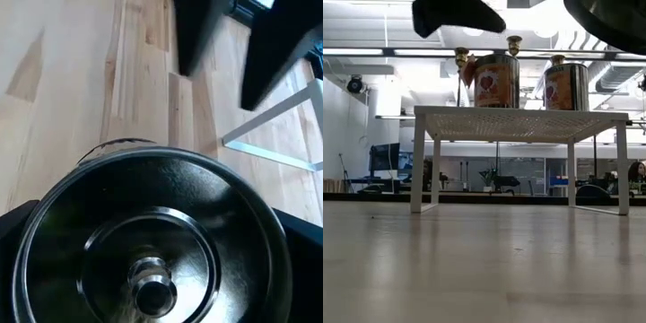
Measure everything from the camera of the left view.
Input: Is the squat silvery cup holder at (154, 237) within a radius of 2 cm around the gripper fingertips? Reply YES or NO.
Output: NO
